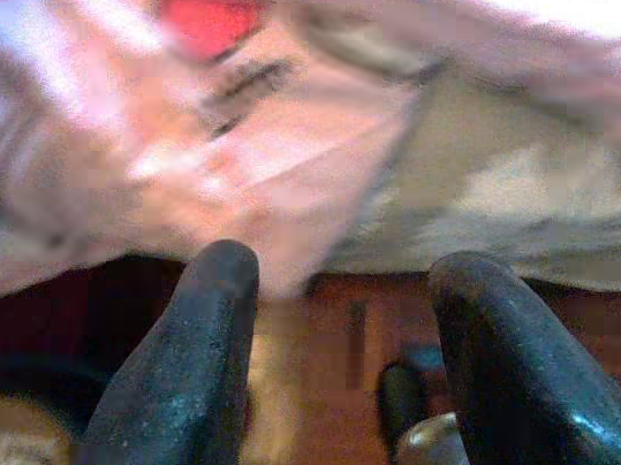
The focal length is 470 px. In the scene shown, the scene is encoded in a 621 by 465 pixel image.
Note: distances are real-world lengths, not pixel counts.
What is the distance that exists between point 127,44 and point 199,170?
8.5cm

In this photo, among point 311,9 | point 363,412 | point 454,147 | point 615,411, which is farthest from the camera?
point 363,412

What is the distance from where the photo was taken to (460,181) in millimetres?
311

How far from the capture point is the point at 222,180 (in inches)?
11.32

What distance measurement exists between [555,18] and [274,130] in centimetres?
16.3

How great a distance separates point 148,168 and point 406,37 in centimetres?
16.9

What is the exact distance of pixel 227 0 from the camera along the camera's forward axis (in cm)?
26.9

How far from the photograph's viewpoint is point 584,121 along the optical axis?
276mm

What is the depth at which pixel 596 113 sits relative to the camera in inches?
10.53

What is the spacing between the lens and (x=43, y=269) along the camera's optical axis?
0.367m

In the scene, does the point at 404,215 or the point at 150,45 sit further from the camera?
the point at 404,215

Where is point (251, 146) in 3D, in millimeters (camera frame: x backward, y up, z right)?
(-282, 52, -36)

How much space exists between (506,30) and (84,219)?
29.1 centimetres

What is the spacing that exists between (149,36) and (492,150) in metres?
0.224

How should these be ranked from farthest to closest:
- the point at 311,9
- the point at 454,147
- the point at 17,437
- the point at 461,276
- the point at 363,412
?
the point at 363,412
the point at 17,437
the point at 454,147
the point at 311,9
the point at 461,276

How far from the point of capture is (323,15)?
25.4 cm

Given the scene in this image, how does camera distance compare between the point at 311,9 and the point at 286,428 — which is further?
the point at 286,428

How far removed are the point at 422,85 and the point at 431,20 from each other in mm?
48

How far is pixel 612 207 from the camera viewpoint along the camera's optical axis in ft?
1.008

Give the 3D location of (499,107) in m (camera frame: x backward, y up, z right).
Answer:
(-0.289, 0.077, 0.116)

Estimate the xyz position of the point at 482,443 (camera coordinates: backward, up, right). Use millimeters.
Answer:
(-76, -35, 28)

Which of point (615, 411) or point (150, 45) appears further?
point (150, 45)

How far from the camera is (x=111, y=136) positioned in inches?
11.29
